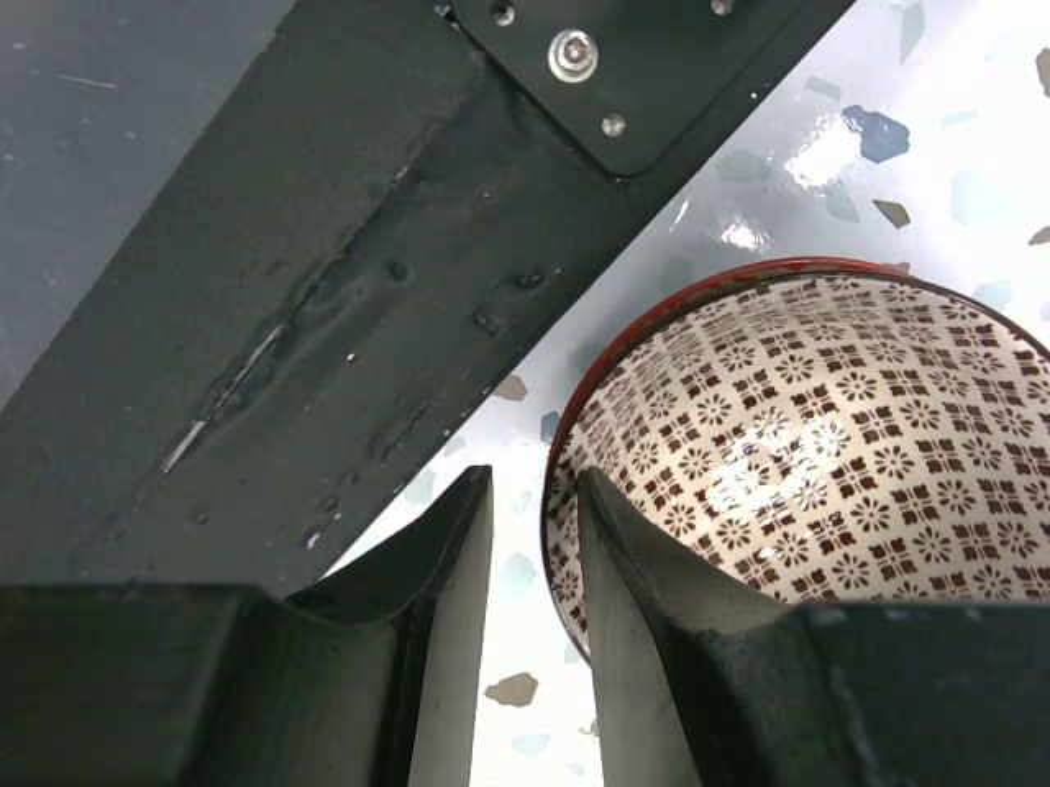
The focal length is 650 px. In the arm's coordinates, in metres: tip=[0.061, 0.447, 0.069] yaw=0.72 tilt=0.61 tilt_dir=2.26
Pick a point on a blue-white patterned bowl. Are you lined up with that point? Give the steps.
Blue-white patterned bowl: pixel (821, 427)
Spot straight below the gripper: (530, 410)
Error right in the picture ≈ 0.080 m
Error up in the picture ≈ 0.005 m (measured parallel to the ground, though from here the point appears below the landing spot)
Picture right, in the arm's axes = (cos(yaw), sin(yaw)) = (cos(0.72), sin(0.72)) = (0.752, 0.659)
Picture up, in the arm's axes = (-sin(yaw), cos(yaw)) = (-0.659, 0.752)
Move = error right · picture right + error up · picture up = 0.080 · (0.752, 0.659) + 0.005 · (-0.659, 0.752) = (0.057, 0.056) m
Target = tip + move = (0.061, 0.447) + (0.057, 0.056) = (0.118, 0.503) m
Distance to move = √(0.057² + 0.056²) = 0.080 m
Lined up (within 0.02 m)? 0.080 ≥ 0.02, so no
